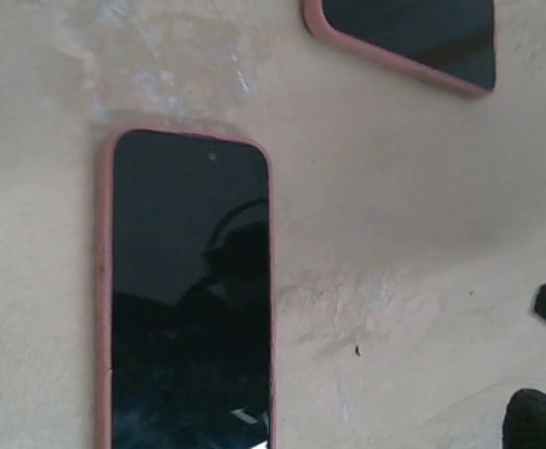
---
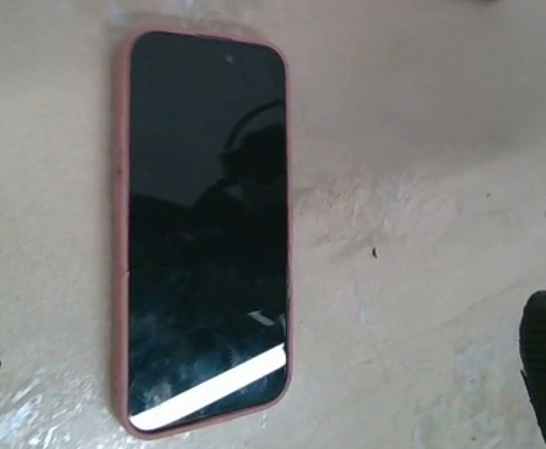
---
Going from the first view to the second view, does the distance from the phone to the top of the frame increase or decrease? decrease
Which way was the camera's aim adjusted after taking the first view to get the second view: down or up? down
